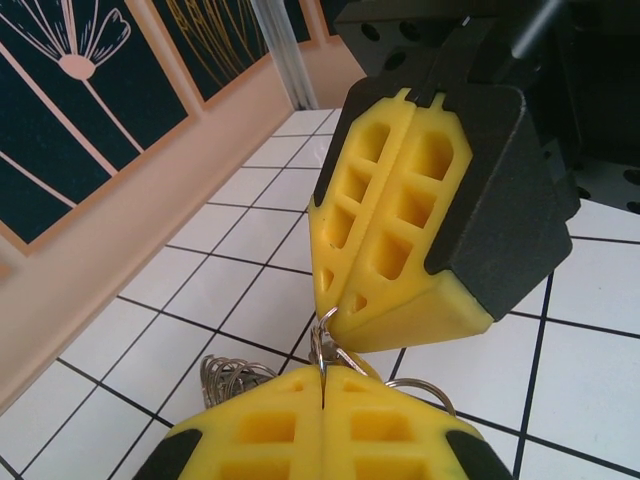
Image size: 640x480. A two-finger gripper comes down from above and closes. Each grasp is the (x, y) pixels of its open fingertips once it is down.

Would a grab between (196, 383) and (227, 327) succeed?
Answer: No

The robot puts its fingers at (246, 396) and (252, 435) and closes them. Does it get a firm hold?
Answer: No

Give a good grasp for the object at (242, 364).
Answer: [[234, 353], [241, 384]]

